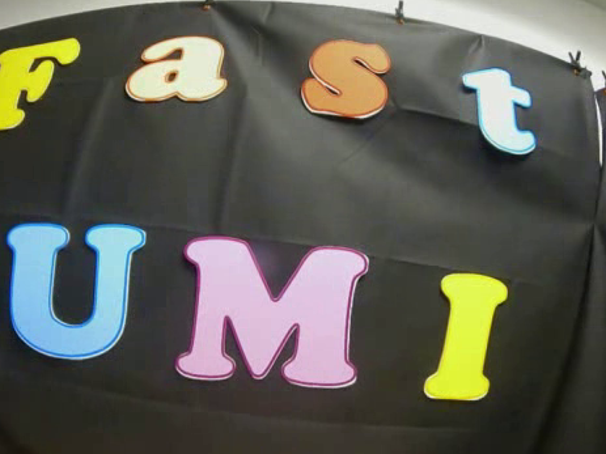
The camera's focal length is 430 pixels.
The spot at (87, 298) is how far from the camera? Answer in a sentence. It's about 77.9 cm away.
How far from the camera would you say the spot at (512, 357) is? Answer in a sentence. The depth is 79.7 cm.
Estimate depth: the spot at (287, 295). Tell me briefly. 79.3 cm or so.
Compute the depth of the spot at (562, 393) in camera coordinates. Answer in a sentence. It's roughly 78.3 cm from the lens.
how far is it the spot at (183, 168) to the spot at (562, 393)
Tell me briefly. Around 100.0 cm.
i need the depth for the spot at (183, 168)
Tell me briefly. Roughly 83.6 cm from the viewpoint.
So how far is the spot at (87, 298) from the spot at (107, 285)? Answer in a sentence. It's about 5.7 cm.
